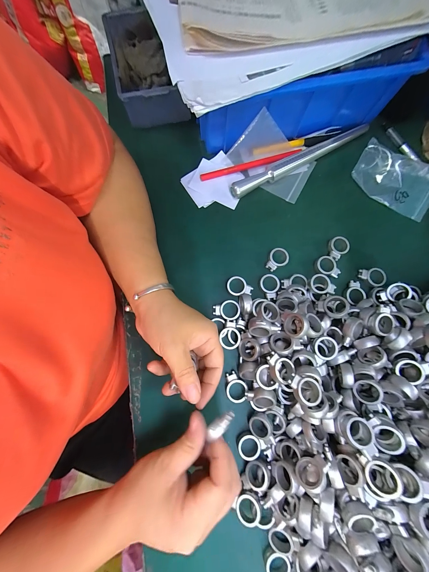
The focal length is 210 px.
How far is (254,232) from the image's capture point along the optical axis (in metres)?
0.300

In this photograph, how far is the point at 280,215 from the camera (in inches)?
11.94

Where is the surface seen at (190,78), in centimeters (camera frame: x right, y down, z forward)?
(-2.7, -22.8, 23.0)

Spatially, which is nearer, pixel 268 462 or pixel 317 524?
pixel 317 524

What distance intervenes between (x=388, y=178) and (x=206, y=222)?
0.271 meters

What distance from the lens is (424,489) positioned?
180mm

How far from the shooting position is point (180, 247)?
0.962 feet

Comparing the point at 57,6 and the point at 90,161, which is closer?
the point at 90,161

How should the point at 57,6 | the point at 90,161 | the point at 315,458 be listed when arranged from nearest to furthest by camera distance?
the point at 90,161 < the point at 315,458 < the point at 57,6

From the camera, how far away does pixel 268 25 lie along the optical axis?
0.231m

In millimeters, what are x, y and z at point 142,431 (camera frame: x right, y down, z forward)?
(-85, 171, 247)

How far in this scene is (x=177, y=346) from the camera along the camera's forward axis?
0.633 feet

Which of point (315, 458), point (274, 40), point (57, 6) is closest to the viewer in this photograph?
point (315, 458)

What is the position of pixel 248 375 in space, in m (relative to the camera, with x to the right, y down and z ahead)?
(0.041, 0.109, 0.255)

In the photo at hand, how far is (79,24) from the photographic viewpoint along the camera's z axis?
1.255 metres

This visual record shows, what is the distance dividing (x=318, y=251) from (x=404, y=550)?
309 millimetres

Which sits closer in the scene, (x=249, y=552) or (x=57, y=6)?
(x=249, y=552)

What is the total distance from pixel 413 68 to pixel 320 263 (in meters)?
0.249

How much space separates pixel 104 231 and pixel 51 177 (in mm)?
71

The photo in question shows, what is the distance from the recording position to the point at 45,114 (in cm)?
14.2

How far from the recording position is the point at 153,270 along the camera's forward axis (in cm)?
22.1
